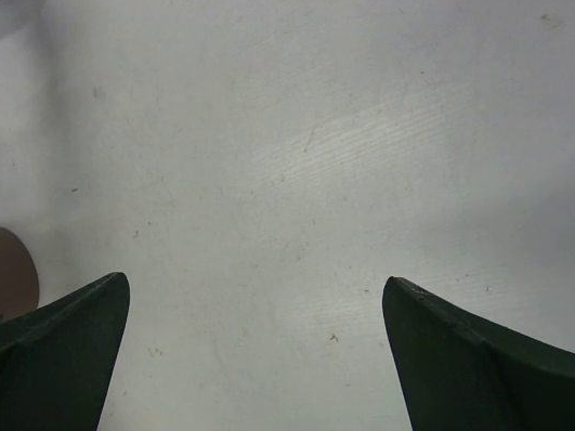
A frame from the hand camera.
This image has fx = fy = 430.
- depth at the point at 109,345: 0.13 meters.
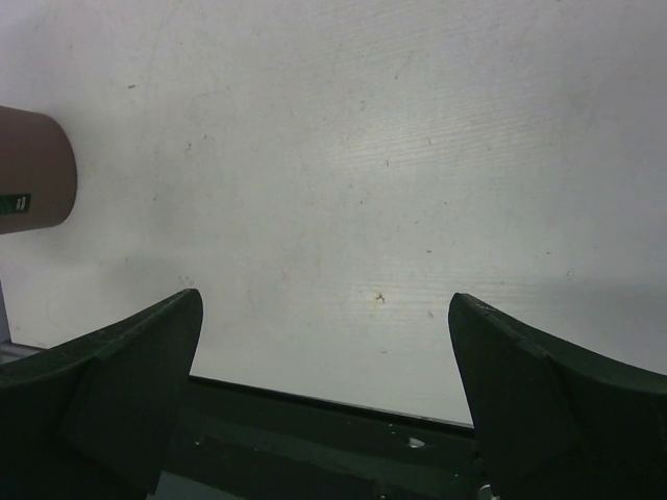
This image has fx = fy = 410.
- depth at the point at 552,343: 0.09 meters.
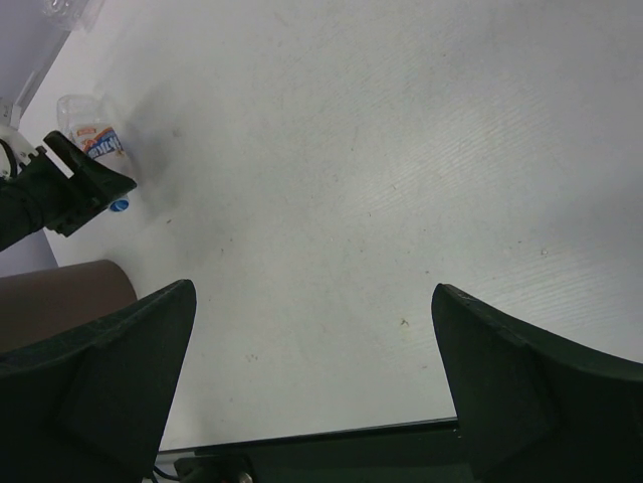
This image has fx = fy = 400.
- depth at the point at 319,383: 0.49 meters.
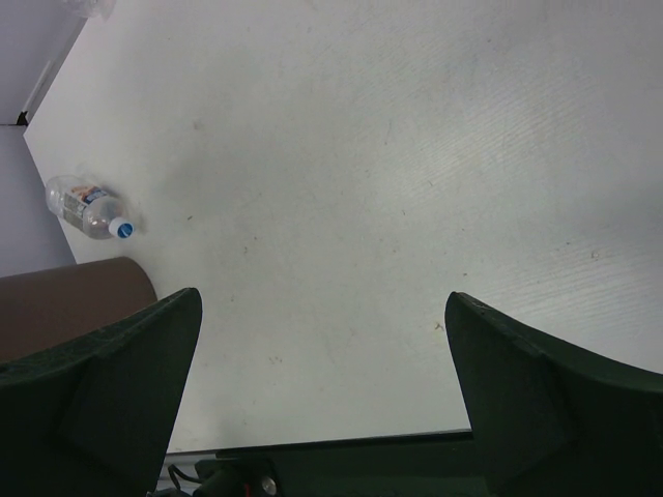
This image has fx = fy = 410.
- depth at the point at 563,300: 0.33 meters.
